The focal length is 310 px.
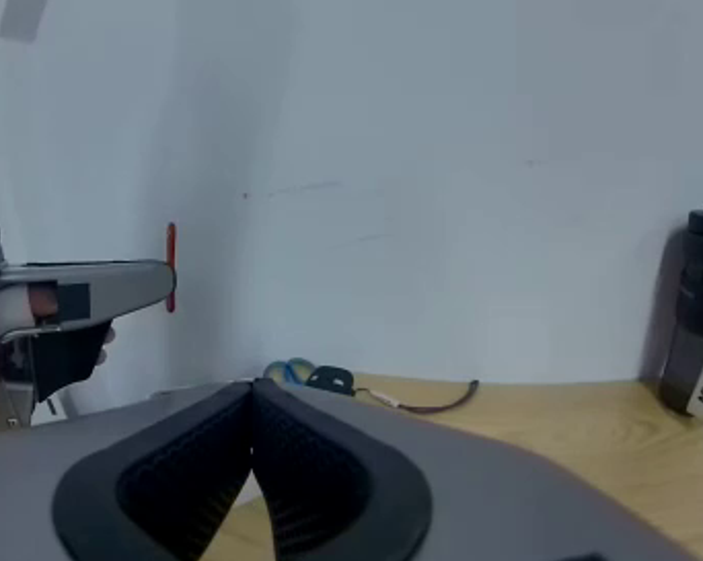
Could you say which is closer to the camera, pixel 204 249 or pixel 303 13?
pixel 303 13

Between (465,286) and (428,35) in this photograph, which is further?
(465,286)

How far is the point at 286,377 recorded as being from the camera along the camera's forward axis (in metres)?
0.428

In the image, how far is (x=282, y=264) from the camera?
39.8cm

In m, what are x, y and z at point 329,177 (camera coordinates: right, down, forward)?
(-0.021, -0.117, 0.346)

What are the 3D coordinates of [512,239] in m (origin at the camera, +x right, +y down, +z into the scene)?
(0.170, -0.038, 0.327)

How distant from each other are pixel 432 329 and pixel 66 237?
74.9 cm

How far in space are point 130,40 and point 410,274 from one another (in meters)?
0.556

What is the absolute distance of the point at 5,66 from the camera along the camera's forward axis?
30.9 cm

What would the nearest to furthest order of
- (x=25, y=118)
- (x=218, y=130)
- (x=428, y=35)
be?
(x=428, y=35), (x=218, y=130), (x=25, y=118)

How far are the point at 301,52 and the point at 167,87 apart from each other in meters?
0.217

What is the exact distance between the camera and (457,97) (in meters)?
0.289

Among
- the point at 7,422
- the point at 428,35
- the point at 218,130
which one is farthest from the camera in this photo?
the point at 218,130

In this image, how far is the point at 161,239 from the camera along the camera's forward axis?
43.3 centimetres

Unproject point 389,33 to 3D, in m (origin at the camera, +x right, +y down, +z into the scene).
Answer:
(0.056, -0.253, 0.275)

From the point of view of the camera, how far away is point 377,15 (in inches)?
10.59

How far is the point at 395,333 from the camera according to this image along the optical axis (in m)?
0.395

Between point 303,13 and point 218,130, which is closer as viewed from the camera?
point 303,13

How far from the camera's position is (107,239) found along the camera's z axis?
1.531 ft

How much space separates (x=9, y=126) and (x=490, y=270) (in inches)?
37.82

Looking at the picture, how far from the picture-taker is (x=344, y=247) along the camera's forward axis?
0.372 m

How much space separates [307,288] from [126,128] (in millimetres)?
401

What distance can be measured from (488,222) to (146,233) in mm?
493
